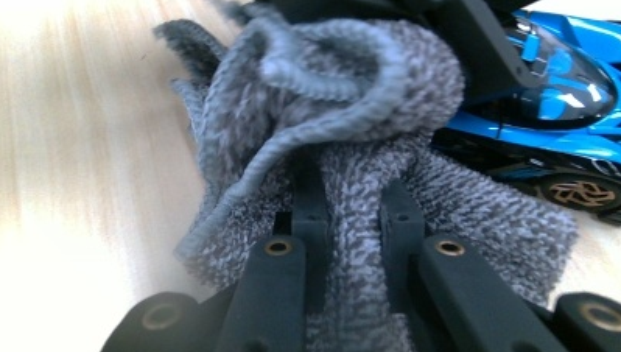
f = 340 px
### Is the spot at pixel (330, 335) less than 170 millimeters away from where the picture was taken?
Yes

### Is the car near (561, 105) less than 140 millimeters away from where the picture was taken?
Yes

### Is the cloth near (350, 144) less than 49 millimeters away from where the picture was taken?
No

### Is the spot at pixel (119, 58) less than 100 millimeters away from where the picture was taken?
No

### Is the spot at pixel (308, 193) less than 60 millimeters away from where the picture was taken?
No

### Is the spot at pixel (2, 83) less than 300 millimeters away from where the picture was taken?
Yes

